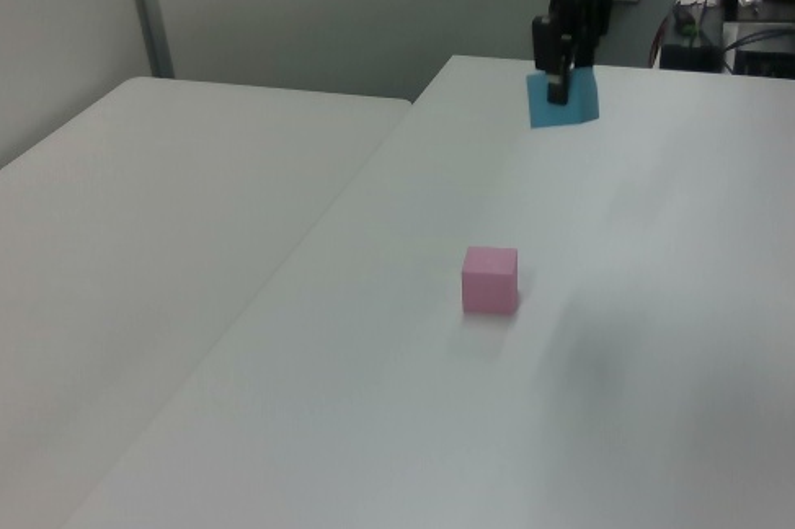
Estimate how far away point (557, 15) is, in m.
1.019
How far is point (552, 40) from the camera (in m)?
1.014
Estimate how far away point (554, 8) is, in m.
1.026
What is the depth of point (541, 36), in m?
1.020
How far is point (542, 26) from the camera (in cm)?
101.1
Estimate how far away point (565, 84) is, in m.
1.071
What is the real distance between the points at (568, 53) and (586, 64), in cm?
7.3
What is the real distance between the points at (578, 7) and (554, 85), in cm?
8.4
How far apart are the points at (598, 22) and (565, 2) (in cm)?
7.4
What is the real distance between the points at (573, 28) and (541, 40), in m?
0.043
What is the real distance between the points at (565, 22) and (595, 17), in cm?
5.5
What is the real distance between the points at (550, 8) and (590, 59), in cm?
10.6
